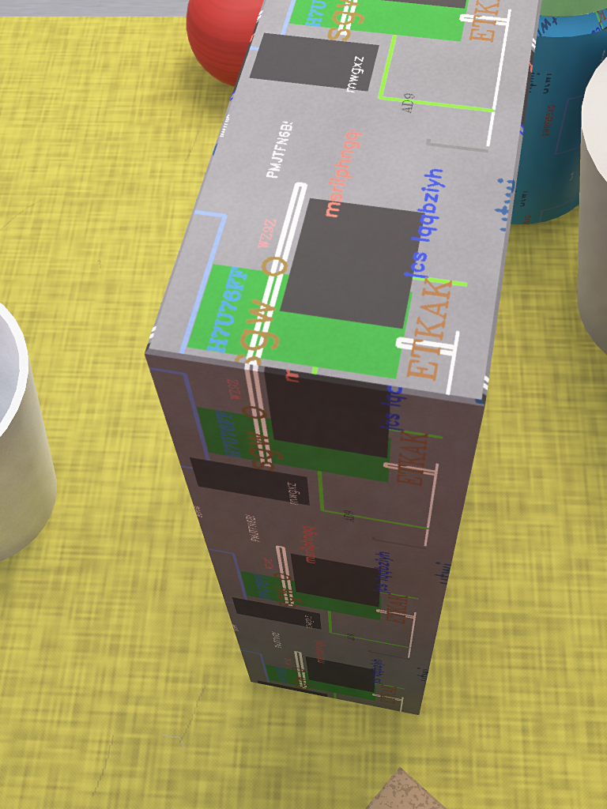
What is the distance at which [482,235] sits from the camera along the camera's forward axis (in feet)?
0.66

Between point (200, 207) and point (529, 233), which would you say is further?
point (529, 233)

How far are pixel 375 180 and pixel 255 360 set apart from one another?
0.161 feet

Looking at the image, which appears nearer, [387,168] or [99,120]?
[387,168]

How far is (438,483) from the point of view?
213mm

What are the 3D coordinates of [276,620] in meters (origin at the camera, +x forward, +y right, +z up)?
(0.315, -0.008, -0.066)

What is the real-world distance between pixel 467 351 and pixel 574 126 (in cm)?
27.9

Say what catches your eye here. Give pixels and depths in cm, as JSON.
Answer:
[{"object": "box", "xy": [345, 327], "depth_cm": 19.2}]

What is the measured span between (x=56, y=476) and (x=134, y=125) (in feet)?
0.67

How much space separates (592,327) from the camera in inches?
17.67

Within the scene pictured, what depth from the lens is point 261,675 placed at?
0.38 meters

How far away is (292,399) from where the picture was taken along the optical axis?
0.20 meters

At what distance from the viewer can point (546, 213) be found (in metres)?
0.48

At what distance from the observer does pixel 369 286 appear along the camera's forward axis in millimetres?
197

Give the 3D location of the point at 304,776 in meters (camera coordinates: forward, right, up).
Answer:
(0.369, 0.000, -0.133)

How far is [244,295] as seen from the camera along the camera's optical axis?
0.20 meters

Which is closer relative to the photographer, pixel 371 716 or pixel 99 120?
pixel 371 716

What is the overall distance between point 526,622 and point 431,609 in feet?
0.42
